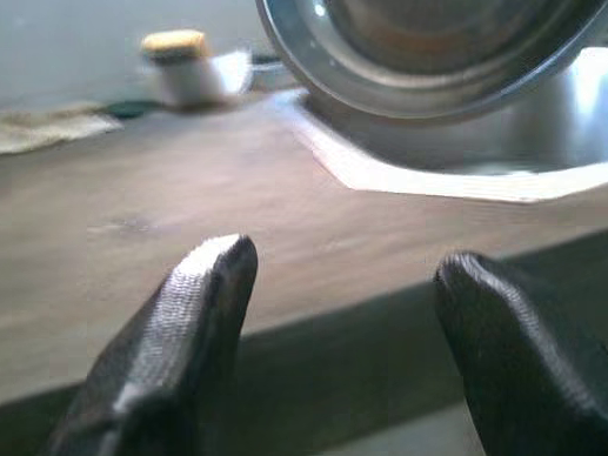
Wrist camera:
As the crow flies, the plate @ (453, 6) to pixel (189, 366) is 27.1 cm.
Ranking the plate @ (453, 6) and pixel (528, 427) by depth, the farther comes out as the plate @ (453, 6).
The distance between the lens and pixel (268, 160) is 42.1 cm.
The estimated depth of pixel (266, 156) from the camera is 42.9 cm.
Seen from the camera, pixel (325, 1) lies further off than pixel (581, 233) by about 7.2 cm.
Of pixel (189, 366) and pixel (412, 79), the more distant from the viewpoint is pixel (412, 79).
